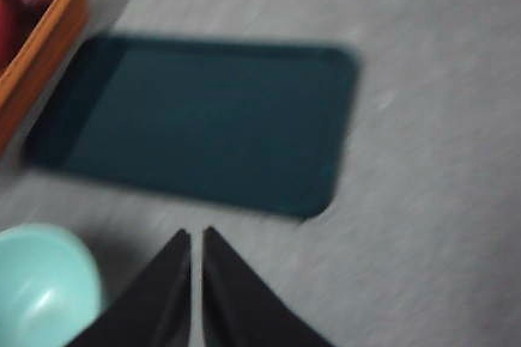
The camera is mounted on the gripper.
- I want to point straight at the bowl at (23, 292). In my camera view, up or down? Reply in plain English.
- In the camera picture, the vertical way to aim at the bowl at (23, 292) is down.
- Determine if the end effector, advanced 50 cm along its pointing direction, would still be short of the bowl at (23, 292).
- no
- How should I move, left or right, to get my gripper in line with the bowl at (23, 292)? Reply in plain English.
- In the photo, the bowl at (23, 292) is found to the left of the gripper.
